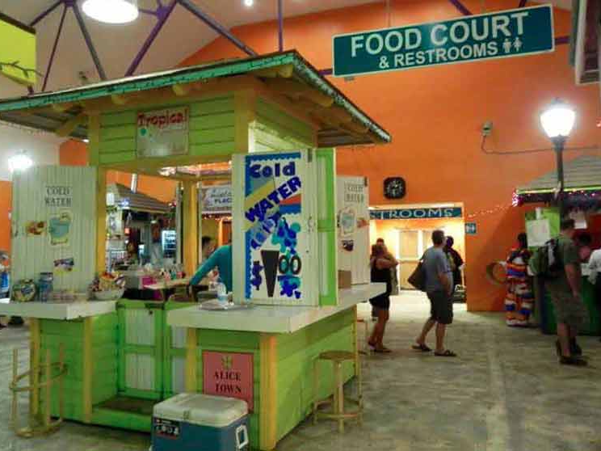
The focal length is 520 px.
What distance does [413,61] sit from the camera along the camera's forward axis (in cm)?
446

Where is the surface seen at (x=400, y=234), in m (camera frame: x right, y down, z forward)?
(2.90, 0.27, 15.07)

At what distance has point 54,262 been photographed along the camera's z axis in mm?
4444

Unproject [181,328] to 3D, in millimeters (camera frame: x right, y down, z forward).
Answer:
(-982, 849, 4267)

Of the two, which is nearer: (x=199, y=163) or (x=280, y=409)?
(x=280, y=409)

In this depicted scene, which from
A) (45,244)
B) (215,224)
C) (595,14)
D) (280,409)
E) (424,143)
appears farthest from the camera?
(215,224)

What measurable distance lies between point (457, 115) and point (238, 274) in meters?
8.53

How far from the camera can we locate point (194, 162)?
14.4ft

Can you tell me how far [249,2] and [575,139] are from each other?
23.3 feet

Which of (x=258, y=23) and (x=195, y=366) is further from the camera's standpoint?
(x=258, y=23)

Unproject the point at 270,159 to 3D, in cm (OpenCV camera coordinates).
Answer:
(-22, -49, 382)

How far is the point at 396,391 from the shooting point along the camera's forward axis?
5.09 metres

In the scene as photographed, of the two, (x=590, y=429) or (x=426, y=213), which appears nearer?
(x=590, y=429)

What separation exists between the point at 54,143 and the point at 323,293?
11.7 meters

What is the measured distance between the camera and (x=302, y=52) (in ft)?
39.6

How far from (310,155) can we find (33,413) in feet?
10.4

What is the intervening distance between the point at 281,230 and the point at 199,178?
2.66 m

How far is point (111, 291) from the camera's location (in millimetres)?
4451

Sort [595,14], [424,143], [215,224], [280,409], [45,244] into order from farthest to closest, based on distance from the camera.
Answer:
[215,224] > [424,143] > [45,244] > [280,409] > [595,14]

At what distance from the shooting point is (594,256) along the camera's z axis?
7.18 meters

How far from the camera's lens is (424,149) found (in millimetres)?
11236

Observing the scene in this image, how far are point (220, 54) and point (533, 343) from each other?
9602mm

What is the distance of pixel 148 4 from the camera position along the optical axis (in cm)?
993
